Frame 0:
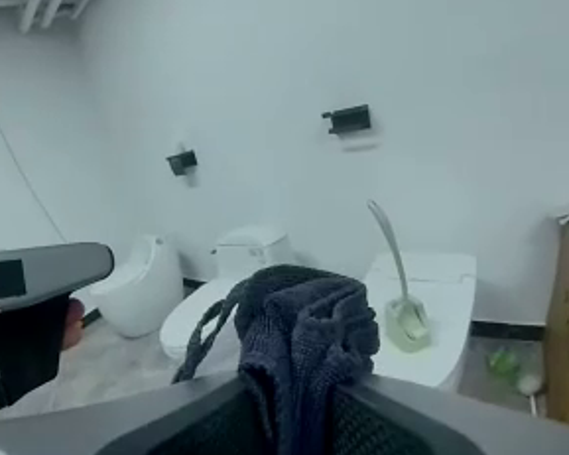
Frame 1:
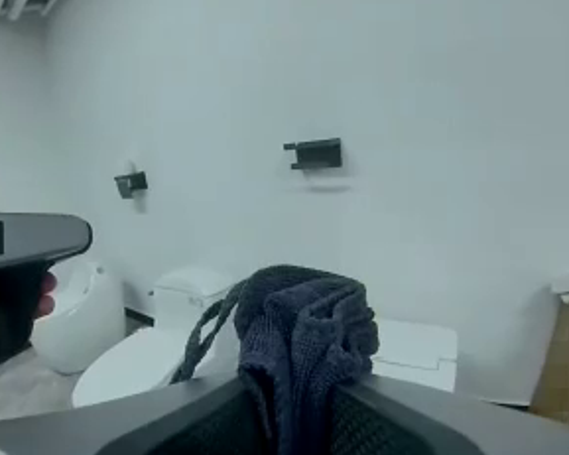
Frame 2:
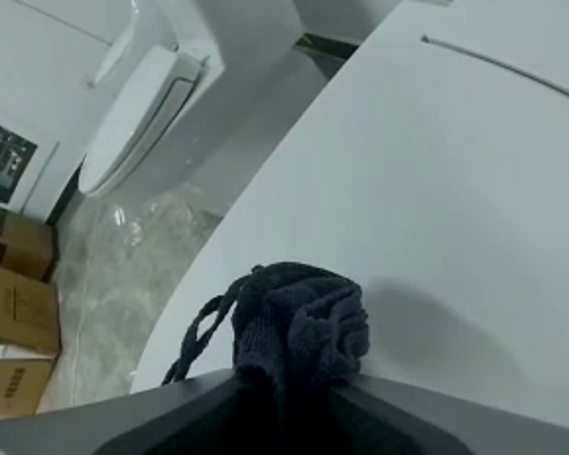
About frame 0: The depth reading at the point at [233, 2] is 126 centimeters.
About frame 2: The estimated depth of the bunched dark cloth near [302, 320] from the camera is 10 centimeters.
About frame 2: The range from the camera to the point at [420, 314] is 14 centimeters.
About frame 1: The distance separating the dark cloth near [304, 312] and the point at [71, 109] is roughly 252 centimeters.
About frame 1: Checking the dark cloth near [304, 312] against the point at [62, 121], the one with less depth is the dark cloth near [304, 312].
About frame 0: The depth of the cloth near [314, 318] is 10 centimeters.
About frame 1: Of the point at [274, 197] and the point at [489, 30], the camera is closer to the point at [489, 30].
